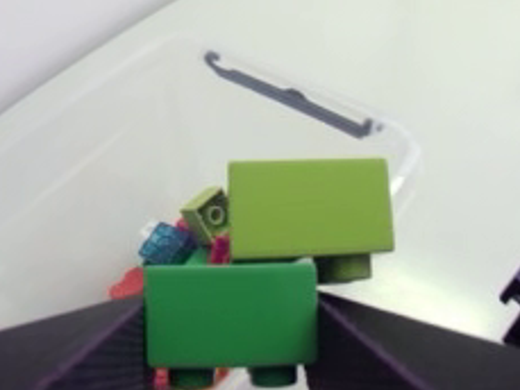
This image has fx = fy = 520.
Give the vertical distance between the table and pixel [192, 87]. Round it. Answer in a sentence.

It's 15 centimetres up.

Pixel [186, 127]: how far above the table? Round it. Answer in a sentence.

It's 11 centimetres up.

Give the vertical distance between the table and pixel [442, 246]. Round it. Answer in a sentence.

It's 0 centimetres up.

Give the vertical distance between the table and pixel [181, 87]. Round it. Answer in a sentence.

Its height is 15 centimetres.

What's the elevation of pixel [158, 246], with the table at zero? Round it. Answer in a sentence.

It's 5 centimetres up.

